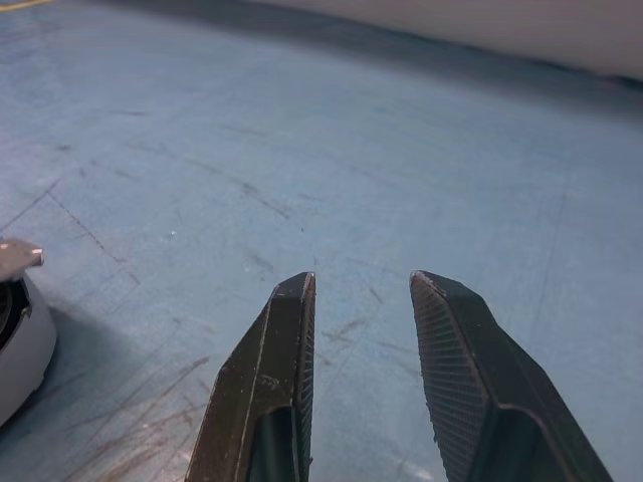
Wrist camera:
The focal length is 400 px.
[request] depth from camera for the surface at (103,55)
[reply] 43.4 centimeters.
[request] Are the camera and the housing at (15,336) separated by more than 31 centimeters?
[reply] Nope.
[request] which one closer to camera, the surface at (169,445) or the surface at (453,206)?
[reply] The surface at (169,445).
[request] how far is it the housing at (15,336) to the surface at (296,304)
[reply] 12.0 centimeters.
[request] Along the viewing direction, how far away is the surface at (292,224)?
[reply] 23.7 centimeters.
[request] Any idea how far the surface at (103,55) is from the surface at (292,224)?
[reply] 35.3 centimeters.
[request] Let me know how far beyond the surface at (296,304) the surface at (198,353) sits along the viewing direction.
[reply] 9.1 centimeters.
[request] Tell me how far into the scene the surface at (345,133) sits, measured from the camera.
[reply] 31.6 centimeters.
